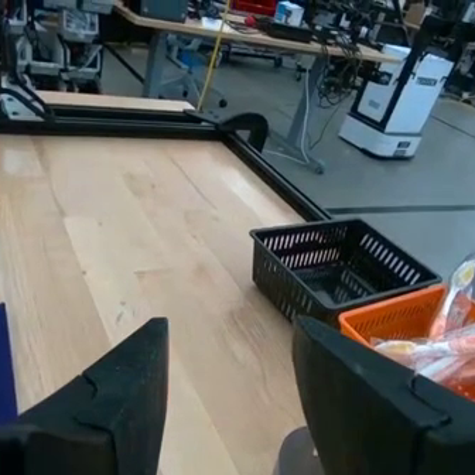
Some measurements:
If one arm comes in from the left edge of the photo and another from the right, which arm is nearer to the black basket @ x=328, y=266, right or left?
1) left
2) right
2
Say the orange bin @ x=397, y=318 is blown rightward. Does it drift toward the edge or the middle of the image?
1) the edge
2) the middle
1
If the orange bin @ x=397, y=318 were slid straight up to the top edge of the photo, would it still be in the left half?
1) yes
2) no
2
